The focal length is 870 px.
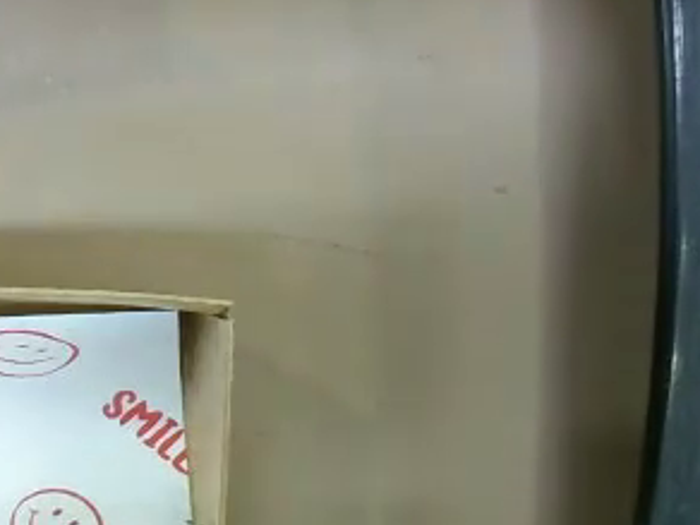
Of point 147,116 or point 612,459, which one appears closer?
point 147,116

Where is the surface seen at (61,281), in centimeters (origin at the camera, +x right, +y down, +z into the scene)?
(-4.8, 0.3, 13.9)

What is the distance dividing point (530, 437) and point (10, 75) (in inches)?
4.45

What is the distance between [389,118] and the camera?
0.14 m

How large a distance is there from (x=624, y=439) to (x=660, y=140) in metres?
0.06

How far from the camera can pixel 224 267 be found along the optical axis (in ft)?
0.47

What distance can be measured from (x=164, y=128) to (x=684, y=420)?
0.11 meters

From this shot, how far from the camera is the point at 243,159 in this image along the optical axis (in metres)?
0.14

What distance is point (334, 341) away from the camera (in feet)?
0.49

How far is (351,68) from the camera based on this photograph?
138 mm

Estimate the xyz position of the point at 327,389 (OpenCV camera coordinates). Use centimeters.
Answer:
(-0.4, 2.2, 15.2)

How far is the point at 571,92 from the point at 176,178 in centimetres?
6.8

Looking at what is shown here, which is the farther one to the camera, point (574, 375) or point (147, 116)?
point (574, 375)

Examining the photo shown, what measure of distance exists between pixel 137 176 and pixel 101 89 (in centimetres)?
1.5

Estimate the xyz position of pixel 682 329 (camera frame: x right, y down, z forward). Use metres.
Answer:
(0.062, 0.011, 0.154)

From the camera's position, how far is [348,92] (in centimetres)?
13.9

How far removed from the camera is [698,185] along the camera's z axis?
0.480 ft

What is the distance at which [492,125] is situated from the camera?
0.472ft

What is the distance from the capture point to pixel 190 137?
0.449ft

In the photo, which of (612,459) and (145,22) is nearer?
(145,22)

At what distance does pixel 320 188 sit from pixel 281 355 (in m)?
0.03
